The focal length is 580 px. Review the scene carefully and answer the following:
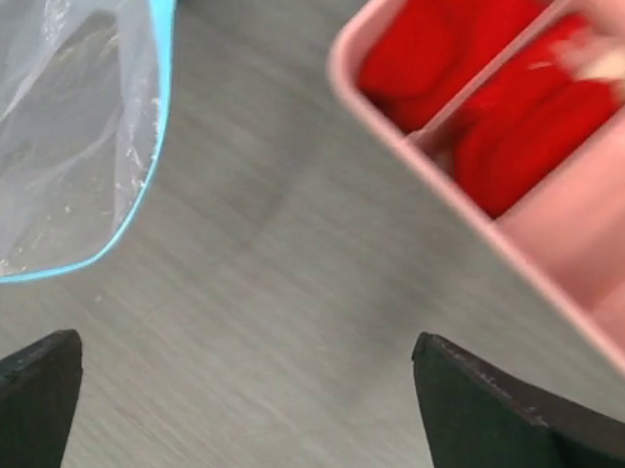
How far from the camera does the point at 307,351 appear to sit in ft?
1.21

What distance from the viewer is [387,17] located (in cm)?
30.7

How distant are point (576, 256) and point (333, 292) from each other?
0.14 m

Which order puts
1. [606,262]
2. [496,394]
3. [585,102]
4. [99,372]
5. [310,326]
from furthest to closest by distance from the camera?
1. [99,372]
2. [310,326]
3. [606,262]
4. [585,102]
5. [496,394]

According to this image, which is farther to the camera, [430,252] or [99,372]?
[99,372]

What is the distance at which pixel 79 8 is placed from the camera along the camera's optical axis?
0.780 feet

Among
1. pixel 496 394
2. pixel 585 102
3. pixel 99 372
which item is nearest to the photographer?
pixel 496 394

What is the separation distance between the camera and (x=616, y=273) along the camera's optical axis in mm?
333

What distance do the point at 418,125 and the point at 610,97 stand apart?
0.288 ft

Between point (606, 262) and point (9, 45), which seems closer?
point (9, 45)

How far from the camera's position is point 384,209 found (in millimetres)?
370

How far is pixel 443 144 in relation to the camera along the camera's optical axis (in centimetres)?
31.3

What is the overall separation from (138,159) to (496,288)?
218 millimetres

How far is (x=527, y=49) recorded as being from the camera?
0.30m

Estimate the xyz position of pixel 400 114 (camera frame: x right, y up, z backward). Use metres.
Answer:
(0.046, 0.063, -0.322)

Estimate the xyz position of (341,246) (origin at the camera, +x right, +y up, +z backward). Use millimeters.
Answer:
(18, -8, -373)

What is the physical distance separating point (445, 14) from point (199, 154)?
183mm

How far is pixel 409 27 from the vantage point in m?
0.31

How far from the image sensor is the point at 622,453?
7.4 cm

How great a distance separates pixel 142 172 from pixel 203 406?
191mm

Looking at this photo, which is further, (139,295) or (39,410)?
(139,295)

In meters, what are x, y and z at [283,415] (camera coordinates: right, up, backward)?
(-0.019, -0.117, -0.367)

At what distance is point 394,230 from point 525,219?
0.243ft
